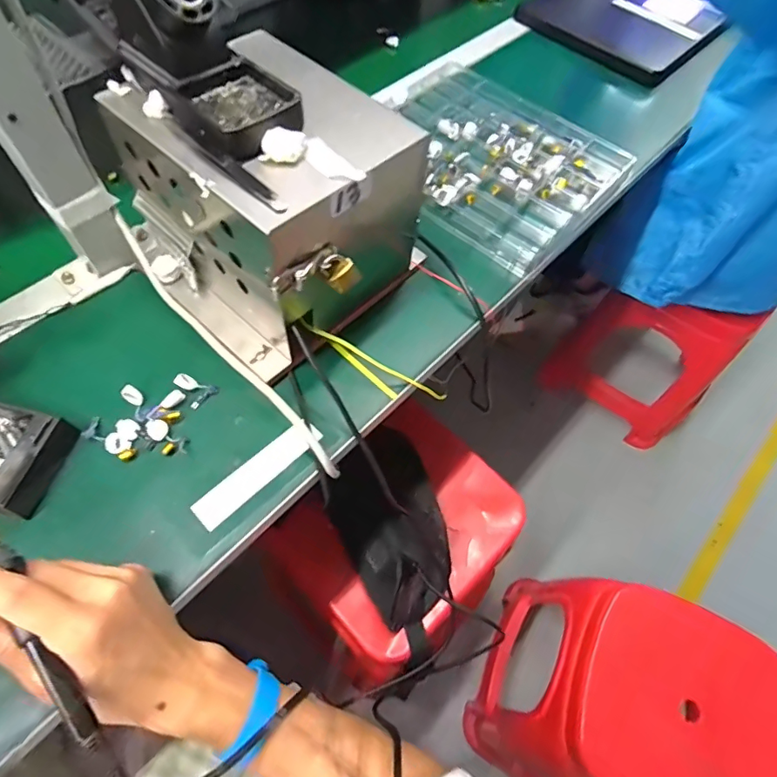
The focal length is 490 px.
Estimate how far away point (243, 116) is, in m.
0.34
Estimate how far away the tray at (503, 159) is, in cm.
60.1
